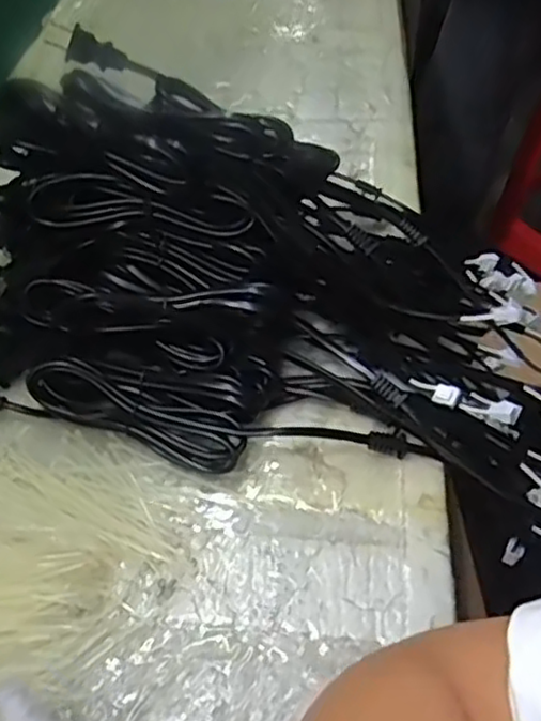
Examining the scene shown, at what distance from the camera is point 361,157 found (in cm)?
68.9

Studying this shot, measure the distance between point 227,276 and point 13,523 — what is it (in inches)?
7.81

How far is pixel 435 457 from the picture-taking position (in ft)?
1.545

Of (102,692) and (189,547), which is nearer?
(102,692)

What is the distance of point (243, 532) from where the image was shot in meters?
0.436

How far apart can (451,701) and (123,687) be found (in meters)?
0.172

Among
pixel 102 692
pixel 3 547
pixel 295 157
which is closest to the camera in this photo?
pixel 102 692

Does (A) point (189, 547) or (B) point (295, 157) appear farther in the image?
(B) point (295, 157)

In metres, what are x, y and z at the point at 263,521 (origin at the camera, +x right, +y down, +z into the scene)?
(-0.004, 0.093, 0.442)

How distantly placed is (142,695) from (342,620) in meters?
0.108

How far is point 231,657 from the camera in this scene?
391mm

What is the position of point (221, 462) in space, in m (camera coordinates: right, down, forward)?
(-0.029, 0.061, 0.454)

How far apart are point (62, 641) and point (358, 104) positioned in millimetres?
562

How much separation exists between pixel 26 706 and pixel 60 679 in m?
0.062

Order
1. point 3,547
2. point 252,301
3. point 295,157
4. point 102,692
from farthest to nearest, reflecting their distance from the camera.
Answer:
point 295,157 → point 252,301 → point 3,547 → point 102,692

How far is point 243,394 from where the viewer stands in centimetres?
47.0

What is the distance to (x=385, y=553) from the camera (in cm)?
42.5

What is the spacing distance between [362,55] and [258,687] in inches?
25.60

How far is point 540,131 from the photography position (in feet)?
4.666

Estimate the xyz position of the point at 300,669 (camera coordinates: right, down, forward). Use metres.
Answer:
(0.015, 0.155, 0.386)

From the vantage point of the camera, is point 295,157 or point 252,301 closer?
point 252,301

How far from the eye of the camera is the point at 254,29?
0.844 m

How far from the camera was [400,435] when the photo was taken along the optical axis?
0.470 m
